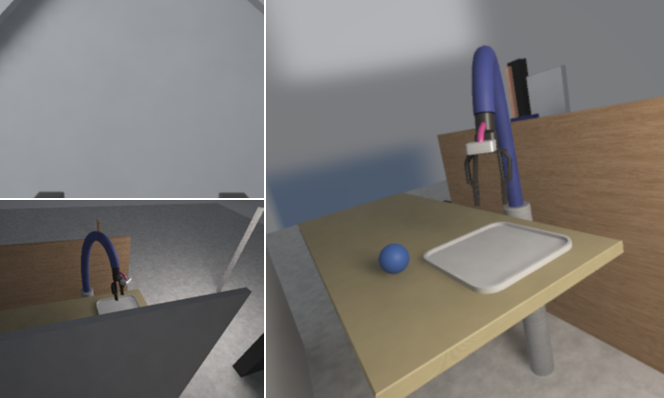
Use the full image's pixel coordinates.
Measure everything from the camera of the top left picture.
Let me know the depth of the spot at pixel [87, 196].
About 23.2 centimeters.
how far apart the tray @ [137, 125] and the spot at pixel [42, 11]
About 10.3 centimeters.
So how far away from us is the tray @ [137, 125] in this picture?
About 23.7 centimeters.
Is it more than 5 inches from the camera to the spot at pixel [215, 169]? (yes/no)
Yes.
